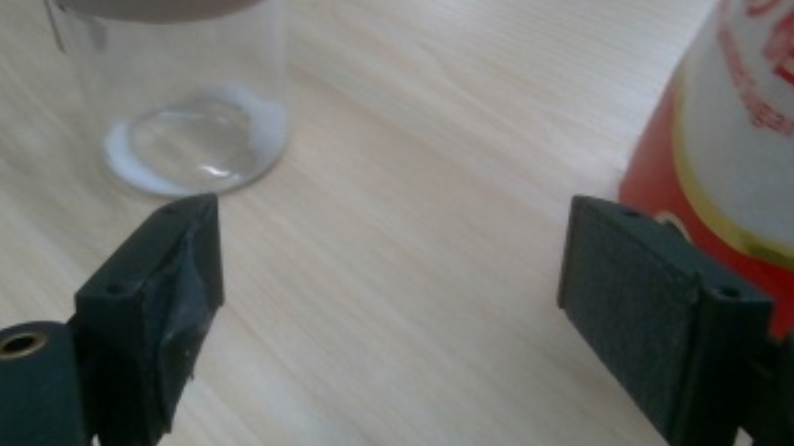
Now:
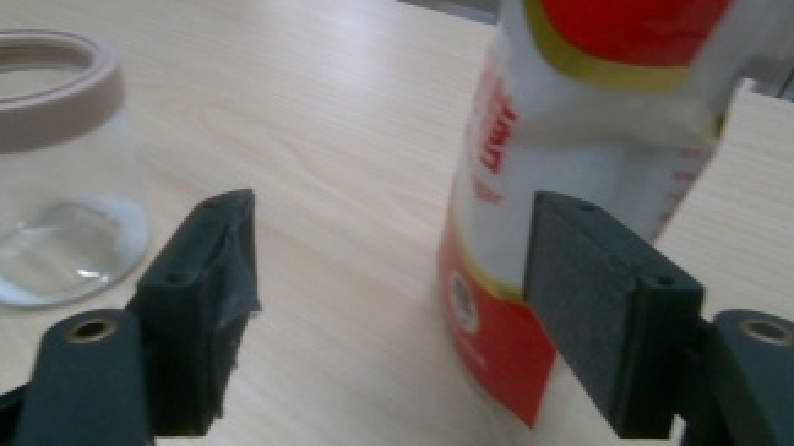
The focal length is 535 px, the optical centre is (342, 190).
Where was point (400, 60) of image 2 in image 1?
out of view
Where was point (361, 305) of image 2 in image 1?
[519, 236]
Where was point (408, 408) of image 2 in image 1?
[576, 358]
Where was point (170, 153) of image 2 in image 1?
[301, 48]
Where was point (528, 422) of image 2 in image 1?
hidden
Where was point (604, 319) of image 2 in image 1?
on the gripper
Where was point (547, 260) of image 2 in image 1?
on the gripper
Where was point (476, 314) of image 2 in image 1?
hidden
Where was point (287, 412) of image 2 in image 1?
[440, 344]
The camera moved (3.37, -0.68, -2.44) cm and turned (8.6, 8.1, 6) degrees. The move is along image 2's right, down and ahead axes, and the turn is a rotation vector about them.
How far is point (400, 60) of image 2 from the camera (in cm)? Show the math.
Match in image 1: out of view, so can't triangulate
Depth ~ 45.8 cm
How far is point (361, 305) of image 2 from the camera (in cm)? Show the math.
Match in image 1: (519, 236)
Lens distortion: small
With the camera's turn undone = (519, 236) rotated by (-8.6, -8.1, -6) degrees = (449, 301)
Parallax in x = 449 - 361 = 88 px
Pixels from centre = 449 - 342 = 107 px
Depth = (focal length * move right - pixels from centre * move ahead) / parallax = (535 * 3.37 - 107 * (-2.44)) / 88 = (1802.95 - (-261.08)) / 88 = 2064.03 / 88 = 23.5 cm
